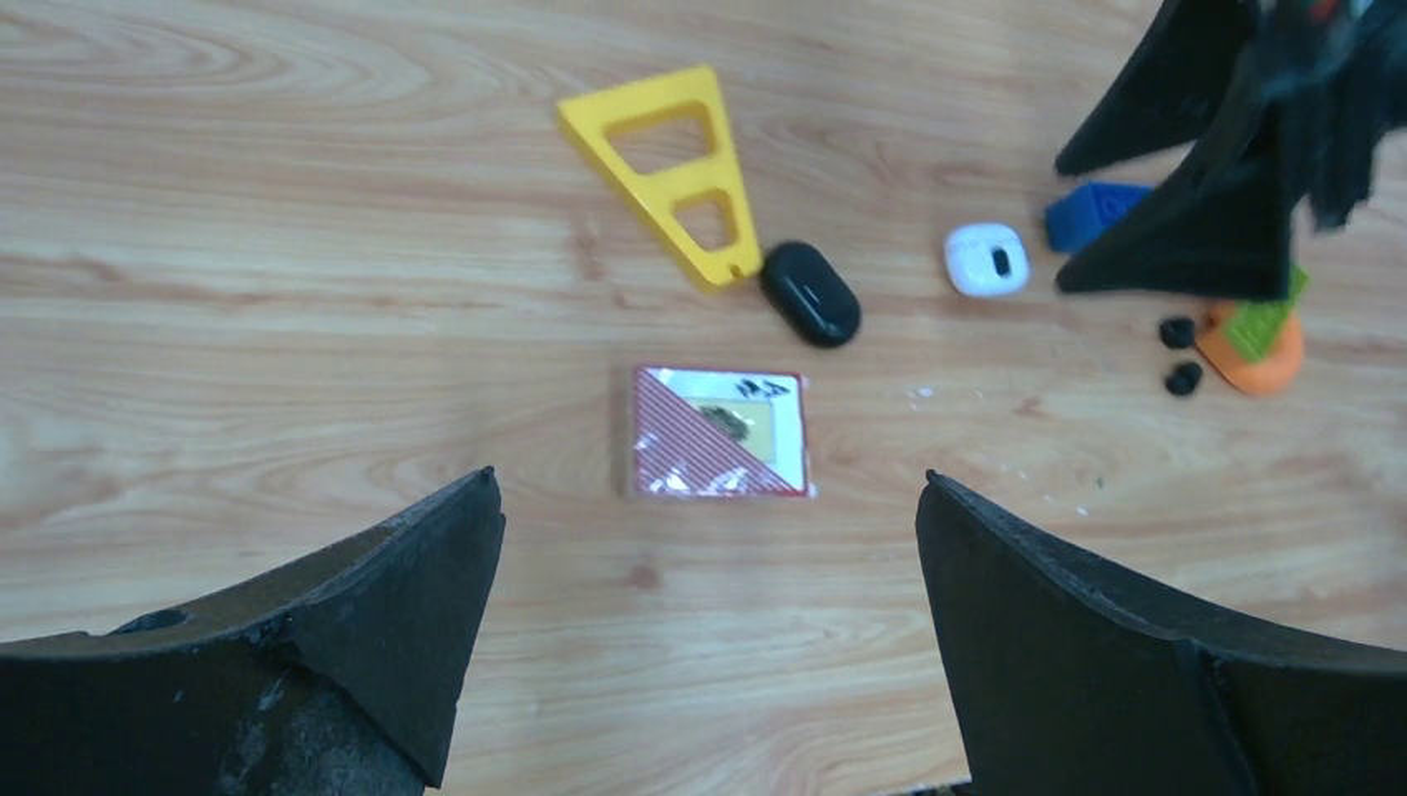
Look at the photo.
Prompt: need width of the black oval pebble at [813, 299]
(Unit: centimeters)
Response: 3.8 cm

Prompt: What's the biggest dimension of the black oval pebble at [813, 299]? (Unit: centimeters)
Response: 6.3 cm

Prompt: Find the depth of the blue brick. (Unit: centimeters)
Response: 45.1 cm

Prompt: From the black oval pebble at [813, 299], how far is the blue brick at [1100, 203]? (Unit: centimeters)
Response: 21.4 cm

